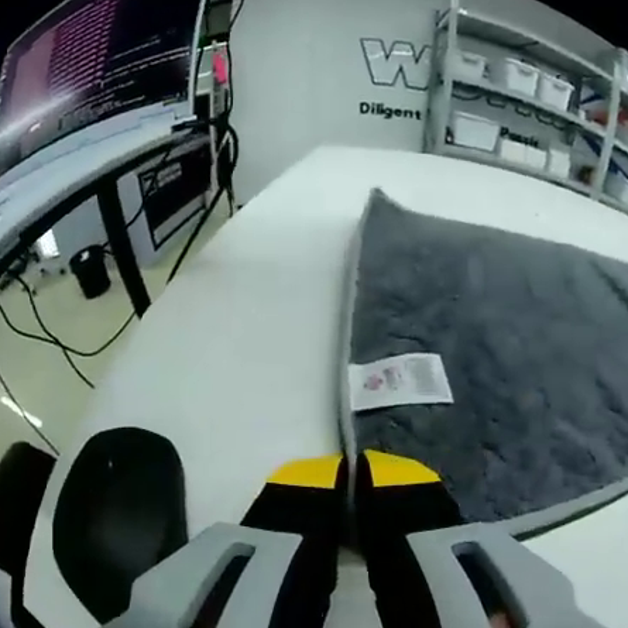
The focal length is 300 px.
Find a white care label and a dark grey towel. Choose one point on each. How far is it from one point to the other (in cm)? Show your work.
White care label: at (409, 378), depth ≈ 15.3 cm
Dark grey towel: at (592, 373), depth ≈ 16.1 cm
Offset in the image plane ≈ 14.1 cm
Depth offset = 16.1 - 15.3 = 0.8 cm
Distance = √(offset in the image plane² + depth offset²) = √(14.1² + 0.8²) = 14.1 cm
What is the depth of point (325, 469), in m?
0.10
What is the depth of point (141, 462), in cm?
9.9
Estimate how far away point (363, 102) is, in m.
2.04
